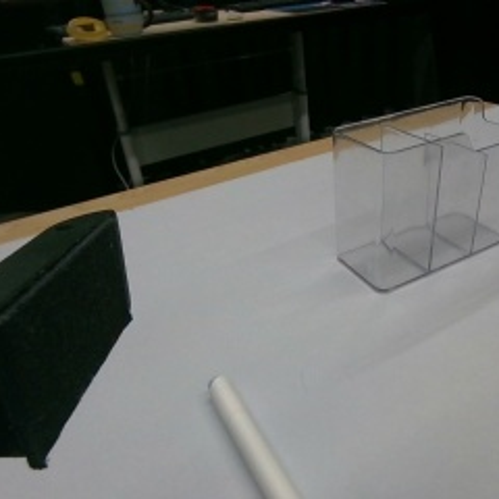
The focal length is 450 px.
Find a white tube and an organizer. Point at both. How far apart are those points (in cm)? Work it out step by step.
White tube: pixel (260, 460), depth ≈ 20.3 cm
Organizer: pixel (427, 161), depth ≈ 27.6 cm
Difference across the image ≈ 17.7 cm
Depth difference = 27.6 − 20.3 = 7.3 cm
Straight-line distance = √(difference across the image² + depth difference²) = √(17.7² + 7.3²) = 19.1 cm
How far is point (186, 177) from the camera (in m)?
0.572
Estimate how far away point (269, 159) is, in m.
0.608
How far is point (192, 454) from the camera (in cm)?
21.8
